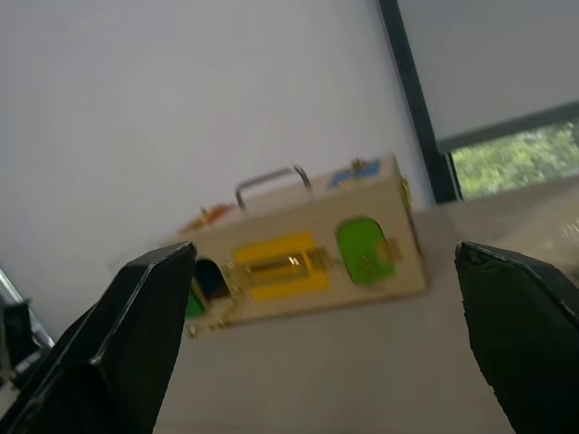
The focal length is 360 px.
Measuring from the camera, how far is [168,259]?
0.08 m

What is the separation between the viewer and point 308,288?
387 millimetres

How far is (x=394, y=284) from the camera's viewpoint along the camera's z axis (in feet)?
1.18

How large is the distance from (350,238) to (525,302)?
27.9 centimetres

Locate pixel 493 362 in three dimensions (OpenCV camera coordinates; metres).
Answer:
(0.049, 0.035, 0.084)

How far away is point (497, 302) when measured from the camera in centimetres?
8.1

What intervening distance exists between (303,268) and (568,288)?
316 mm

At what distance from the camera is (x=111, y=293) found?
6.9cm

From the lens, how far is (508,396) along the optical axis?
0.258 ft

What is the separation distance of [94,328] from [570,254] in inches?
12.22

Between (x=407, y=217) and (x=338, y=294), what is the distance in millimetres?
111

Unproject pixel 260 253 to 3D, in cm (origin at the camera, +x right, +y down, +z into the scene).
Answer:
(-2.8, 4.0, 38.9)

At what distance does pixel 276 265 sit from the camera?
38.7 cm

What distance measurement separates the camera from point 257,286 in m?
0.40

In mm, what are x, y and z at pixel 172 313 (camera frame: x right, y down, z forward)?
(-26, 22, 80)

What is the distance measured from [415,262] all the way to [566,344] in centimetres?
29.6

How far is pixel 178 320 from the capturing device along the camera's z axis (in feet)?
0.27

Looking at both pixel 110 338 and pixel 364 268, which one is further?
pixel 364 268

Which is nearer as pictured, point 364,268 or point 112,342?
point 112,342

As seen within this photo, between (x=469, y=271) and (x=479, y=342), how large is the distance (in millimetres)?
18
